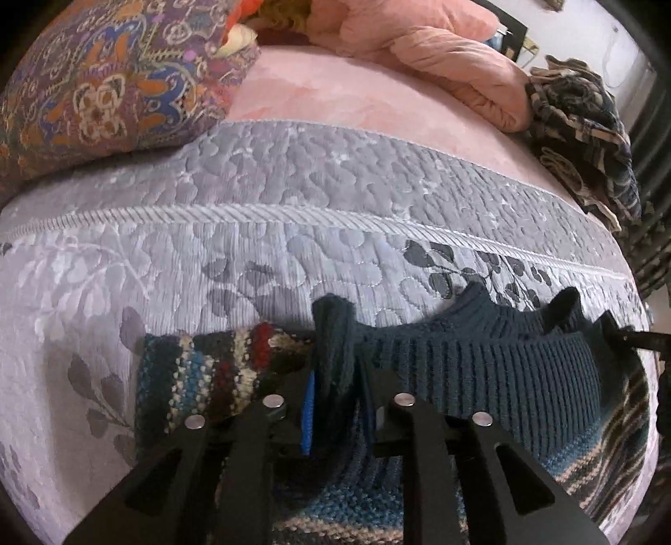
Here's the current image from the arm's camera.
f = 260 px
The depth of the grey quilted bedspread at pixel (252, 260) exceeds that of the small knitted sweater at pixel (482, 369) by 2.6 centimetres.
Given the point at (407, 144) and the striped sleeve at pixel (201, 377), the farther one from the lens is the point at (407, 144).
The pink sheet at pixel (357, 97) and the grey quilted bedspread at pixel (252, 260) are 33.4 centimetres apart.
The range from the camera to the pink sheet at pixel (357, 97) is 32.0 centimetres.
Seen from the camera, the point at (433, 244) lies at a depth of 18.7 centimetres.
